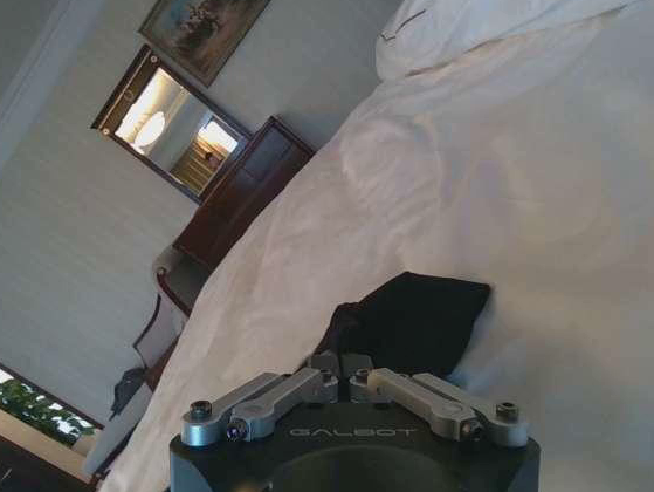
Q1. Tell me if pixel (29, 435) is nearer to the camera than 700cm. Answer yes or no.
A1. Yes.

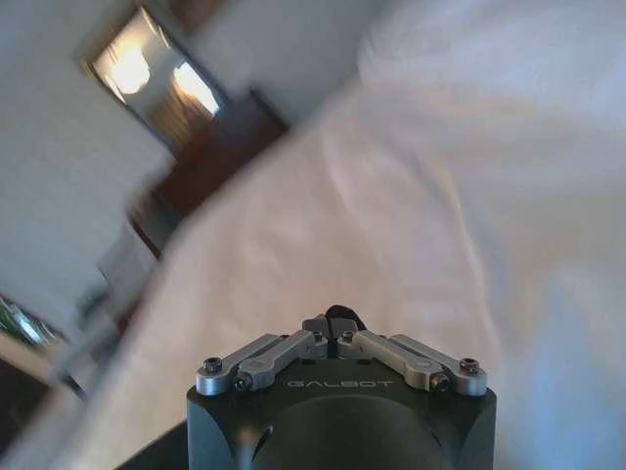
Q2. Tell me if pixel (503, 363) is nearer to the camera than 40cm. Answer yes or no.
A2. Yes.

